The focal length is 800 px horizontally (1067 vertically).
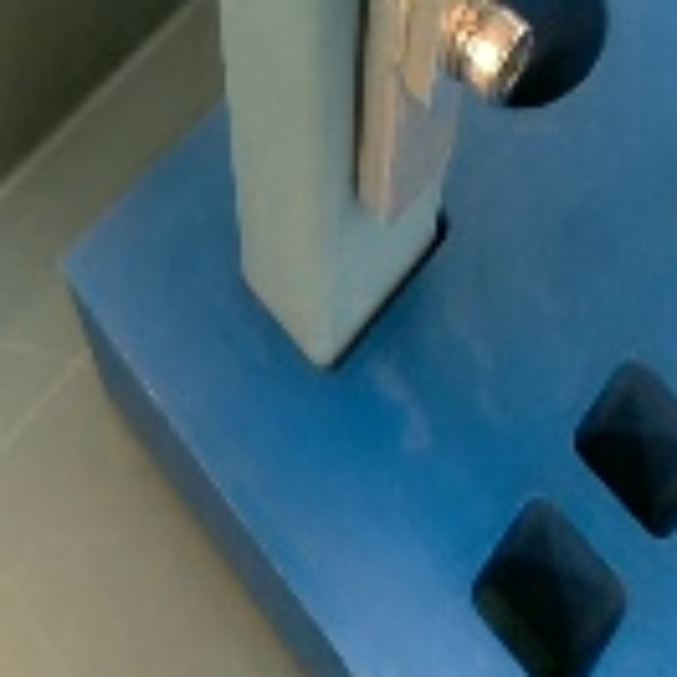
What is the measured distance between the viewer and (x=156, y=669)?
7.71 inches

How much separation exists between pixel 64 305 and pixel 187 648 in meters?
0.083

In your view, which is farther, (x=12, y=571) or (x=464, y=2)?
(x=12, y=571)

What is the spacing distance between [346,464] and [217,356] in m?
0.032

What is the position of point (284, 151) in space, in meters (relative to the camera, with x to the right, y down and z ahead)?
(-0.009, -0.024, 0.136)

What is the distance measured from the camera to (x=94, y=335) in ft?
0.598

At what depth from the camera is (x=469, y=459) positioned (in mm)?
164

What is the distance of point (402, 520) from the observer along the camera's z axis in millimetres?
159

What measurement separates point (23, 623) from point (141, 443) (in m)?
0.044

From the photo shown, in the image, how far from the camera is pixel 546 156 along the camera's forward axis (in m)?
0.192

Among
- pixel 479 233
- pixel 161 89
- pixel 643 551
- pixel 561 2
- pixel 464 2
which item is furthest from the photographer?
pixel 161 89

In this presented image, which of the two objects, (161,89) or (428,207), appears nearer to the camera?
(428,207)

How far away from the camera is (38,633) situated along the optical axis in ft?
0.647

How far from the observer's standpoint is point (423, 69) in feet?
0.375

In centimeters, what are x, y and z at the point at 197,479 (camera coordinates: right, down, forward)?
(-3.0, 2.2, 17.2)

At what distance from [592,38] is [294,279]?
0.109m

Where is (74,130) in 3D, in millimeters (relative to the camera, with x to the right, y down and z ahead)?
(-85, -51, 252)

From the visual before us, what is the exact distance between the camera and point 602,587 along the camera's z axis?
16.2cm

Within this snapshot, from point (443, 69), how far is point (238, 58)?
36mm

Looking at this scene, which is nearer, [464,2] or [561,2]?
[464,2]

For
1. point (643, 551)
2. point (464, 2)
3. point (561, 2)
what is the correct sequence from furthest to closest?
point (561, 2), point (643, 551), point (464, 2)

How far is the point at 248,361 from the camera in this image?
0.559 feet

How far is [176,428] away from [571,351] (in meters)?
0.084
